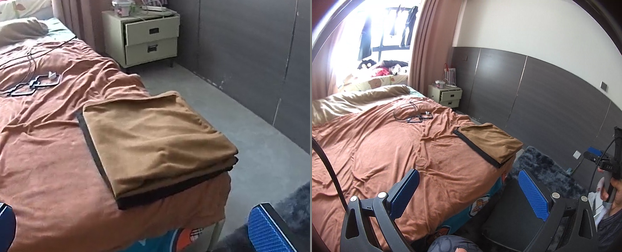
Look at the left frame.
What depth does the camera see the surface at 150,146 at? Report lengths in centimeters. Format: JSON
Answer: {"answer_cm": 53.8}
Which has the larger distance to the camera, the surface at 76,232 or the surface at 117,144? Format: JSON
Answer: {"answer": "surface at 117,144"}
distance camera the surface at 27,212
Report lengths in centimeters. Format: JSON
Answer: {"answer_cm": 43.3}
